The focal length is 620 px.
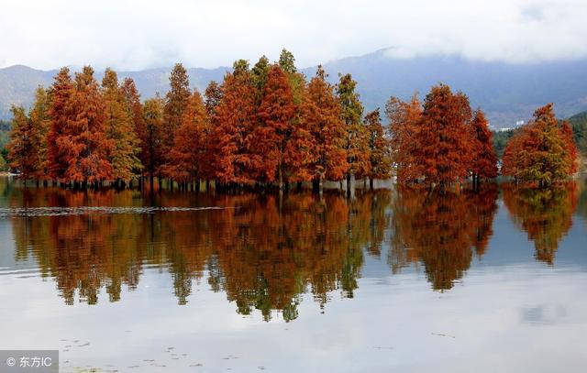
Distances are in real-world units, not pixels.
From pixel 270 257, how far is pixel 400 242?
8632 millimetres

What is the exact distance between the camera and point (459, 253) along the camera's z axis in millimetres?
29109

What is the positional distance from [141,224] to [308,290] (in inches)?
979

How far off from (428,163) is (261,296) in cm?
6306

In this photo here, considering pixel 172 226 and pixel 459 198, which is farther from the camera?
pixel 459 198

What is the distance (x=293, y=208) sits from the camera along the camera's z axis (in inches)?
2254

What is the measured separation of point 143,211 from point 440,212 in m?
25.9

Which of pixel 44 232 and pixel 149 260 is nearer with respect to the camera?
pixel 149 260

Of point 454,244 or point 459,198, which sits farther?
point 459,198

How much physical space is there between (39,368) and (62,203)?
57833 mm

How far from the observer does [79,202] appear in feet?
224

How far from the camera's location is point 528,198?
76062 millimetres

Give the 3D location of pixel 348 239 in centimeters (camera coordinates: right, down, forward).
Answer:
(306, 294, 3416)

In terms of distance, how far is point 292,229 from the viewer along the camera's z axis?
38.8 metres

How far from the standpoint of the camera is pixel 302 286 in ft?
70.1

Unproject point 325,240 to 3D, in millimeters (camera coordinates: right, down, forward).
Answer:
(1719, 2939, 33594)

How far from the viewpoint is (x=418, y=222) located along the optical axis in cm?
4416

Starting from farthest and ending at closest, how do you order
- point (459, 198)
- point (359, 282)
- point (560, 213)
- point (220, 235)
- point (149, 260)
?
point (459, 198), point (560, 213), point (220, 235), point (149, 260), point (359, 282)

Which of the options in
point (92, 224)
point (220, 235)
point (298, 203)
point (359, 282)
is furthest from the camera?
point (298, 203)

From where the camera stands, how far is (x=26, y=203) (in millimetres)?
68000

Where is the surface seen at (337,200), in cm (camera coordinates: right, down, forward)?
(508, 160, 7206)

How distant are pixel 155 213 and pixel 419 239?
2636 cm

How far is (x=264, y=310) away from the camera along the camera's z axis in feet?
59.7
